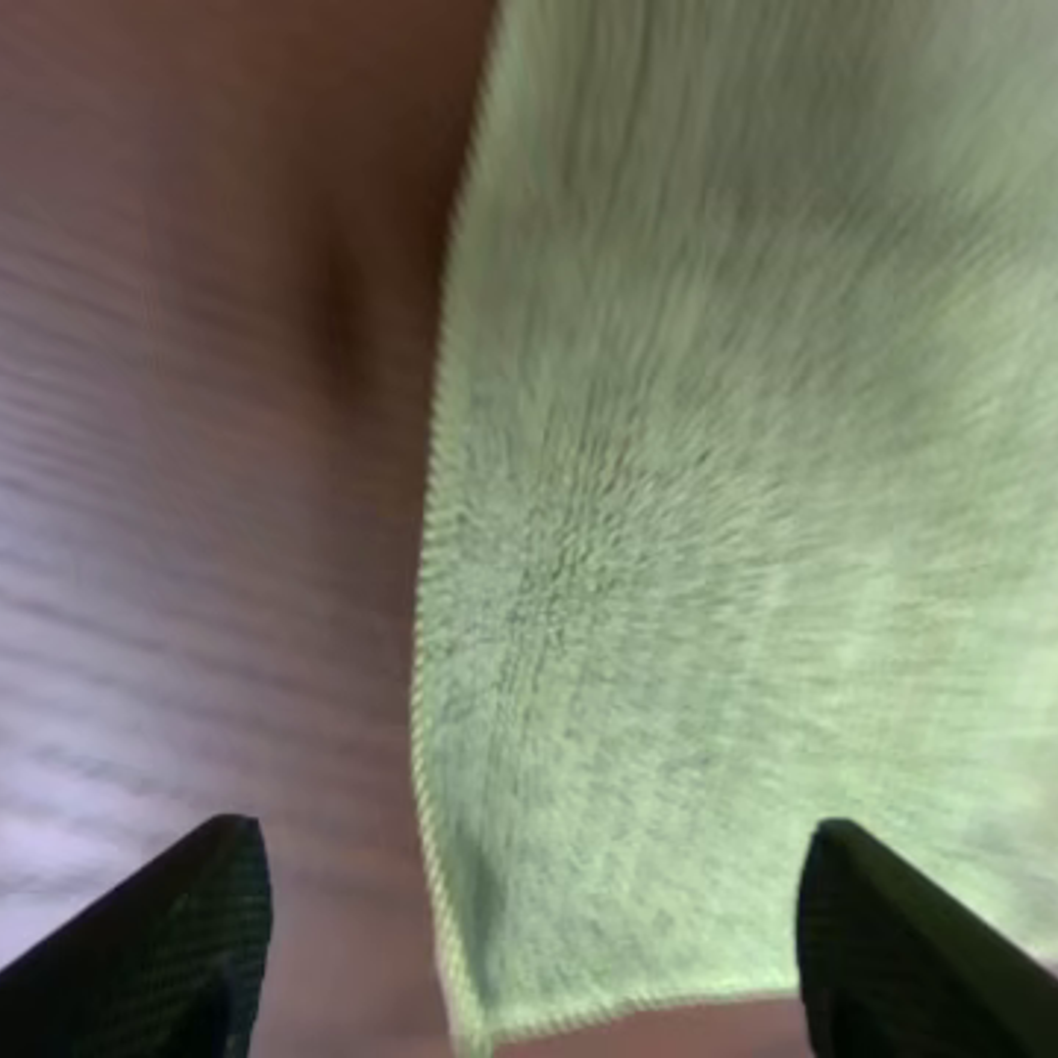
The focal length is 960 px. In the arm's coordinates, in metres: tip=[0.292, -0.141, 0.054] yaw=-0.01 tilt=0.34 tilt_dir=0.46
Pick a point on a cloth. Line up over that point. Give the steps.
Cloth: pixel (944, 495)
Where the gripper would land: (392, 614)
Gap right in the image: about 0.107 m
Gap up in the image: about 0.013 m
Image right, in the arm's axes = (cos(yaw), sin(yaw)) = (cos(-0.01), sin(-0.01)) = (1.000, -0.010)
Image up, in the arm's axes = (-sin(yaw), cos(yaw)) = (0.010, 1.000)
Move = gap right * image right + gap up * image up = 0.107 * (1.000, -0.010) + 0.013 * (0.010, 1.000) = (0.107, 0.012) m
Target = tip + move = (0.292, -0.141) + (0.107, 0.012) = (0.399, -0.129) m
Distance to move = sqrt(0.107^2 + 0.012^2) = 0.108 m
Lined up already (within 0.02 m)? 0.108 >= 0.02, so no
